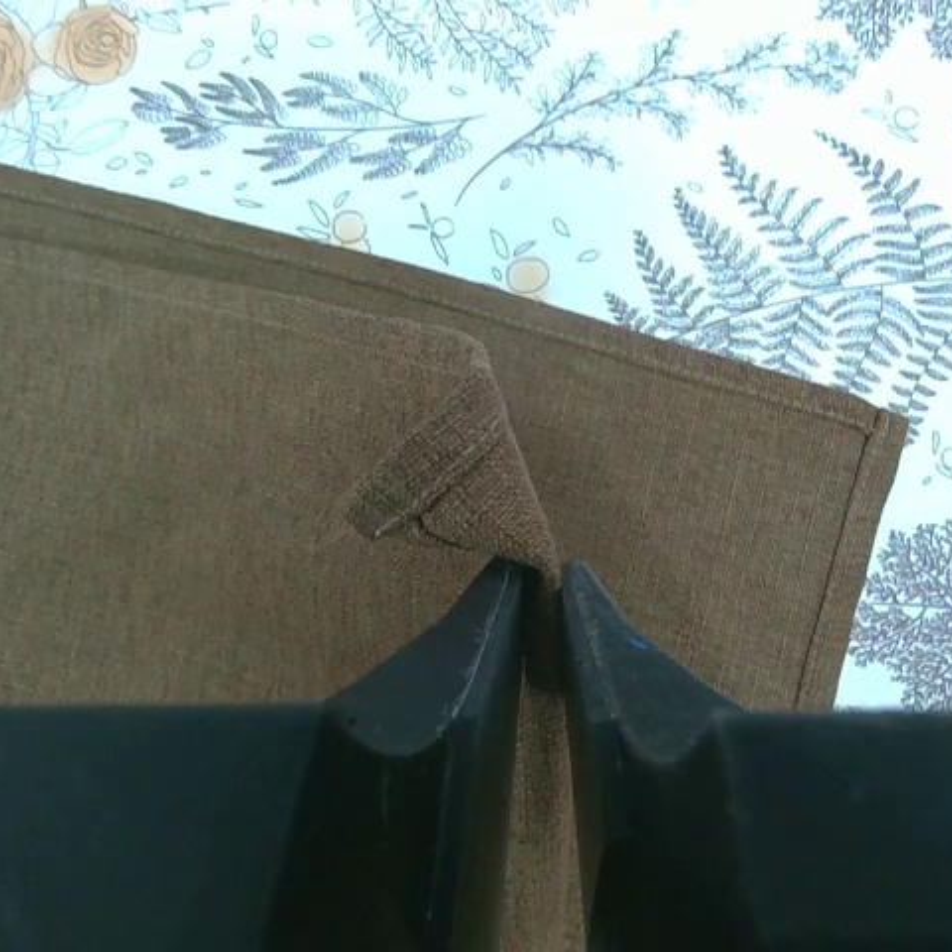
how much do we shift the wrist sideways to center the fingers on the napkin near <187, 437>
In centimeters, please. That's 10.4 cm left.
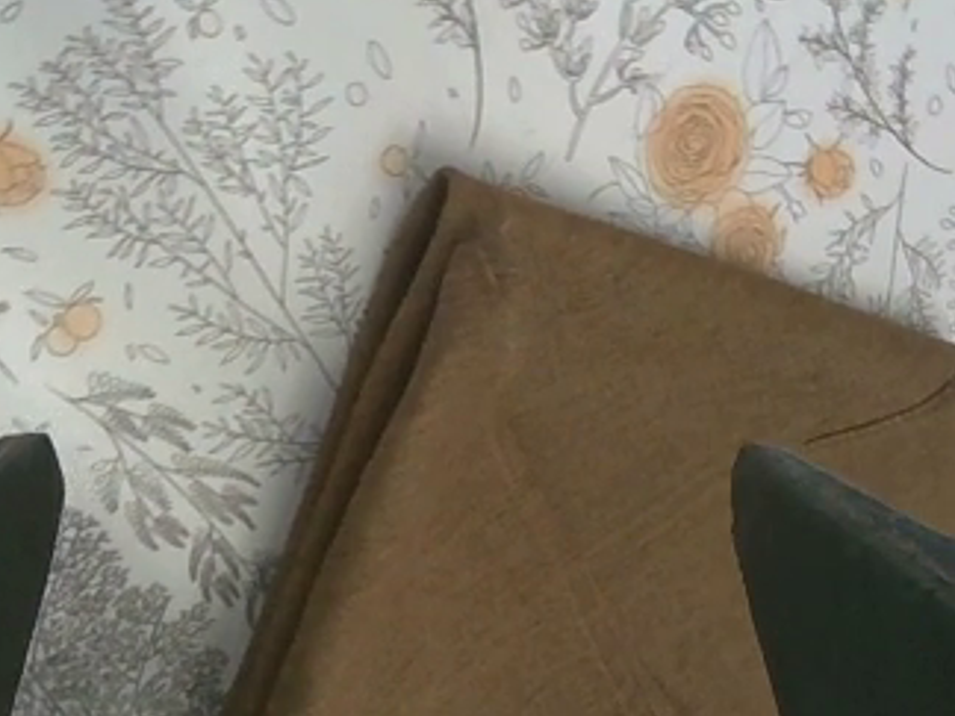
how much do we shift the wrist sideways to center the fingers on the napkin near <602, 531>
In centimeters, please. That's 6.9 cm right.
